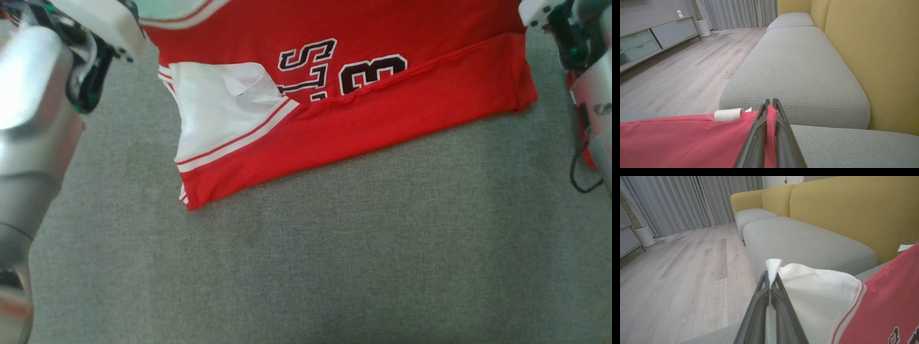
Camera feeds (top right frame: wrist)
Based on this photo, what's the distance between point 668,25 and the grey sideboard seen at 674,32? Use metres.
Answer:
0.123m
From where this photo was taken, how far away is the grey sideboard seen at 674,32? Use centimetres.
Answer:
189.6cm
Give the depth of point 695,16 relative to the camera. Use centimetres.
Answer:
257.3cm
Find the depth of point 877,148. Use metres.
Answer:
0.225m
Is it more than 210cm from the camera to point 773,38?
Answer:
no
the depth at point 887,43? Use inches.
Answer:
13.3in
